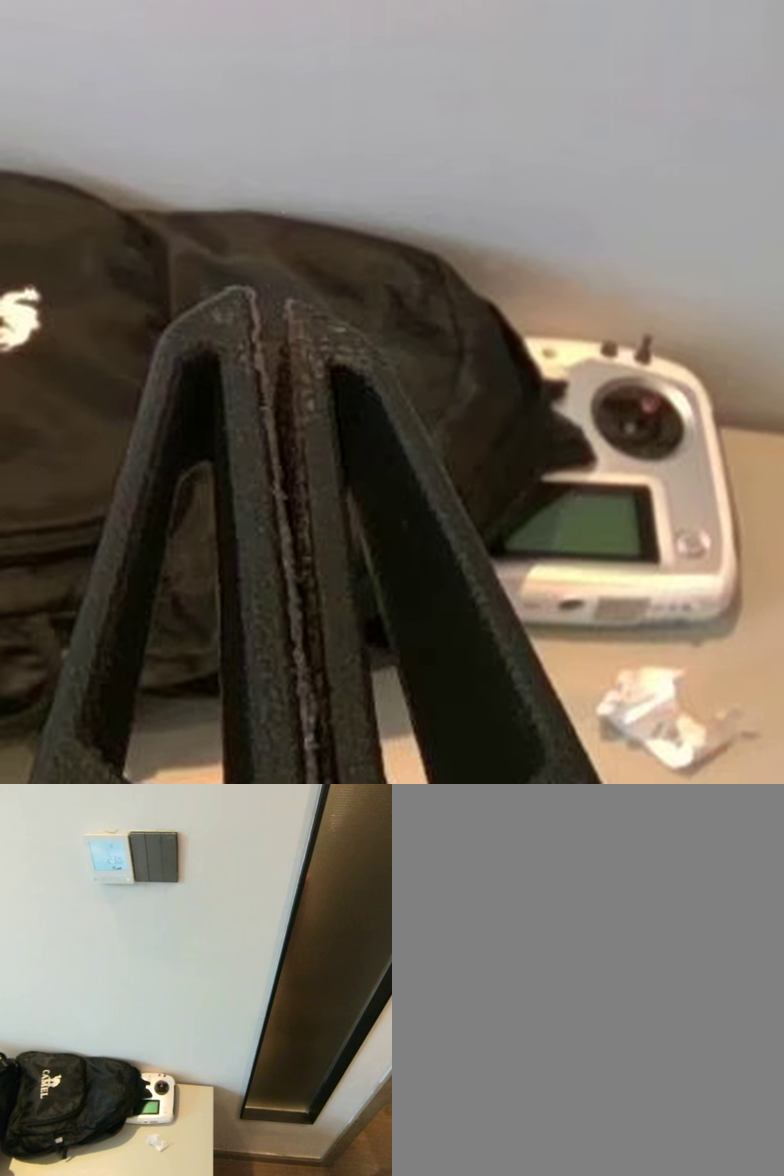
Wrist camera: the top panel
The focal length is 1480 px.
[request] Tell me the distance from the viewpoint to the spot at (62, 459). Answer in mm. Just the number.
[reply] 633
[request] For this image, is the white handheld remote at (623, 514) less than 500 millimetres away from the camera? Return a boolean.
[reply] False
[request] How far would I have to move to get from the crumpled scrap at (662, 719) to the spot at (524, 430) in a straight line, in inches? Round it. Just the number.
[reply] 6
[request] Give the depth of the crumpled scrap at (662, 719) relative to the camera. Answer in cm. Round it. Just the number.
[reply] 70
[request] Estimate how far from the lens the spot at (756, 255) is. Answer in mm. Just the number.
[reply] 774
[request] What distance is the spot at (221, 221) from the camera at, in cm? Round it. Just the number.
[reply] 74
